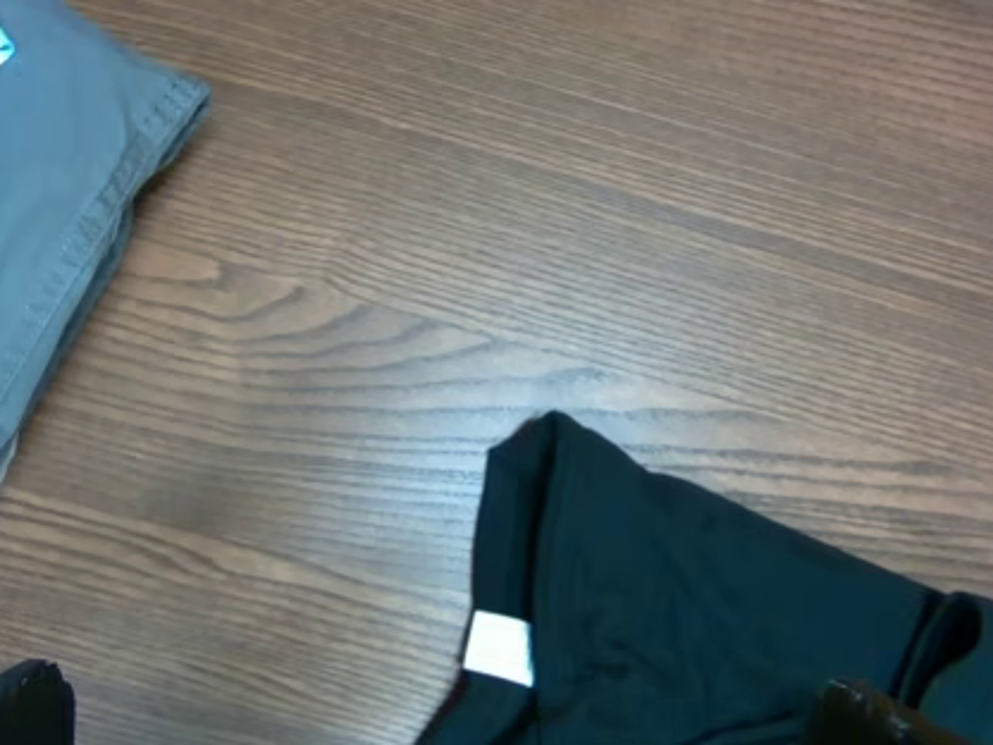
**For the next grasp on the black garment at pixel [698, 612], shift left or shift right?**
Right.

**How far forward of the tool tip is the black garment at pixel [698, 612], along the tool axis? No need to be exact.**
Approx. 21 centimetres.

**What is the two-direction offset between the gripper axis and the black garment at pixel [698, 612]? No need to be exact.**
Right 12 centimetres; down 16 centimetres.

